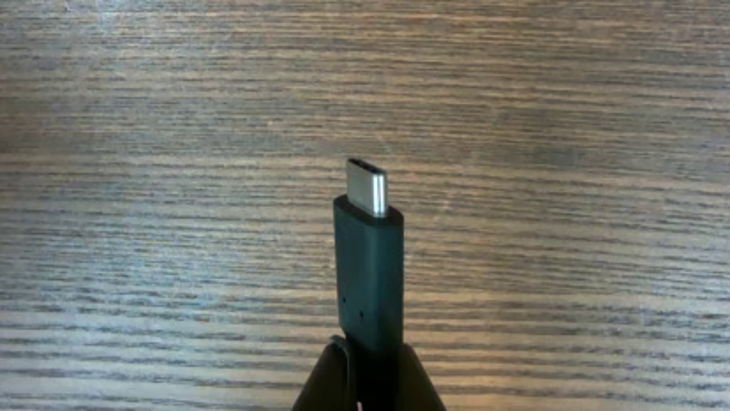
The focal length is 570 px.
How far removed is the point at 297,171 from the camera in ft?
0.44

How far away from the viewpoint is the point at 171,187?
5.53 inches

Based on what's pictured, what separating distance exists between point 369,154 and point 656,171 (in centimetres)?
6.3

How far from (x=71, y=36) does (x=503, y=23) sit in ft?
0.32

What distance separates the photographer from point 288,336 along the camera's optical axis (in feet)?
0.50

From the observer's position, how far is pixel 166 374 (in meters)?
0.16

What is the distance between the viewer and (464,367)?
150 mm

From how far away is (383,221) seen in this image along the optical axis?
81 millimetres

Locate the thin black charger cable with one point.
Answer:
[369,284]

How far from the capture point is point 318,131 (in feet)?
0.43

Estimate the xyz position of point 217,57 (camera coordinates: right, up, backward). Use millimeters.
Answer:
(-33, 33, -126)

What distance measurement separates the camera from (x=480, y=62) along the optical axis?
11.9 centimetres

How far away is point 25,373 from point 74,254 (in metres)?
0.05

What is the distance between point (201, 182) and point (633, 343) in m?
0.11

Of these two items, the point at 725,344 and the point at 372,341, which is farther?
the point at 725,344

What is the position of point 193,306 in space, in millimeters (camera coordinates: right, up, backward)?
(-45, -26, -154)

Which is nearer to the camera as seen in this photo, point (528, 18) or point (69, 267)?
point (528, 18)

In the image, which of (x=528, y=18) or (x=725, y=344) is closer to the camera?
(x=528, y=18)
